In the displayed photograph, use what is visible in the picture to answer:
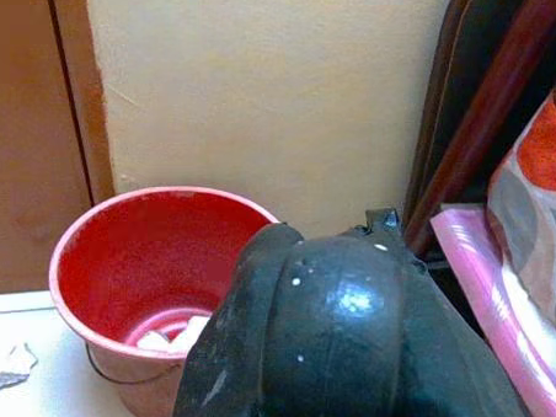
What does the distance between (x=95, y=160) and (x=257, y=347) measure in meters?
0.690

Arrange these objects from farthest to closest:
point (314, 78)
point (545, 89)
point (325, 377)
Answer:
point (314, 78) → point (545, 89) → point (325, 377)

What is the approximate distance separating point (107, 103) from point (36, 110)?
3.52 inches

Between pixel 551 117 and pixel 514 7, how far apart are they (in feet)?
0.449

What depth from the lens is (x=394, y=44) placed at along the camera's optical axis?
63.6cm

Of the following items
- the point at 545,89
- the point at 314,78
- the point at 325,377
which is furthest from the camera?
the point at 314,78

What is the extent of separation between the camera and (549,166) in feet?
1.705

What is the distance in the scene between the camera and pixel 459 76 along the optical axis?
61.7 centimetres

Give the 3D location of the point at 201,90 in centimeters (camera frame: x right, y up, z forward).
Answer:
(-9.7, 15.2, 64.5)

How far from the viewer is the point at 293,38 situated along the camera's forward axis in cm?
61.3

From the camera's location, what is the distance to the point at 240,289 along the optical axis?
0.068 metres

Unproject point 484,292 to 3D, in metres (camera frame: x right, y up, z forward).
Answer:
(0.240, -0.097, 0.576)

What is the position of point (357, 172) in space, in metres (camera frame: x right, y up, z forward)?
(0.126, 0.056, 0.784)

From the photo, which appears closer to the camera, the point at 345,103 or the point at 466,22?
the point at 466,22

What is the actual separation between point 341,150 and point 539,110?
0.281 meters

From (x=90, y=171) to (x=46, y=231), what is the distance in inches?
5.91

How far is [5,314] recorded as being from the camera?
2.766 feet

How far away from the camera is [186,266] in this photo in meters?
0.796

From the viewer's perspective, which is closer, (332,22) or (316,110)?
(332,22)

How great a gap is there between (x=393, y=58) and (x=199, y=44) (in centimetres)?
24.8

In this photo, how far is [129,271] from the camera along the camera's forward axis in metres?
0.754

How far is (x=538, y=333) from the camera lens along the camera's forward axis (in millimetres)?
527
